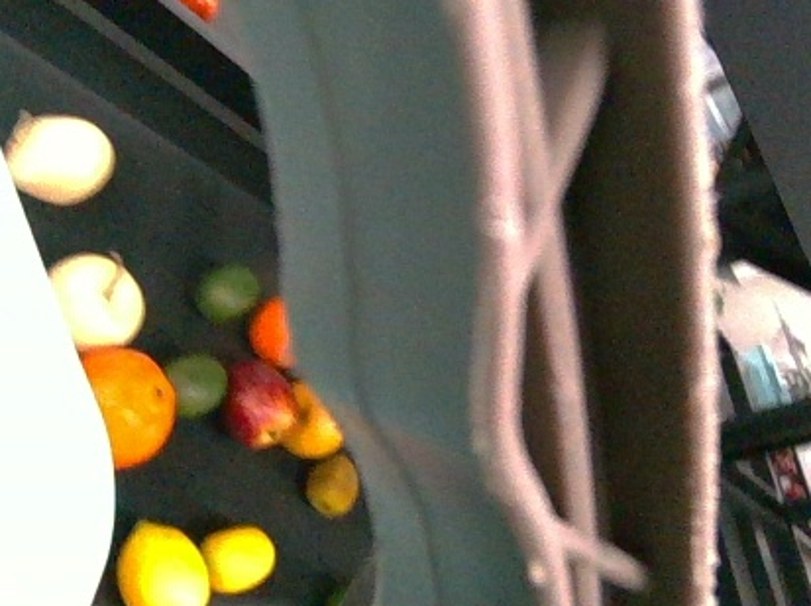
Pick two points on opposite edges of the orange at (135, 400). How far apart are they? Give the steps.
Physical span ≈ 8.8 cm
Opposite edges: (119, 347), (153, 456)
Apparent span = sqrt((153 - 119)^2 + (456 - 347)^2) = 114 px
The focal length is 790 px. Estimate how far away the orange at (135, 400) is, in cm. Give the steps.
Distance = focal length * physical span / apparent span = 790 * 8.8 / 114 = 61.0 cm
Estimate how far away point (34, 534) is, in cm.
22.6
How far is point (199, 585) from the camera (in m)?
0.571
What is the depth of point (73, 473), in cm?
23.2
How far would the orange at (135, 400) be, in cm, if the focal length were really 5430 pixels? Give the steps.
Distance = focal length * physical span / apparent span = 5430 * 8.8 / 114 = 419.2 cm
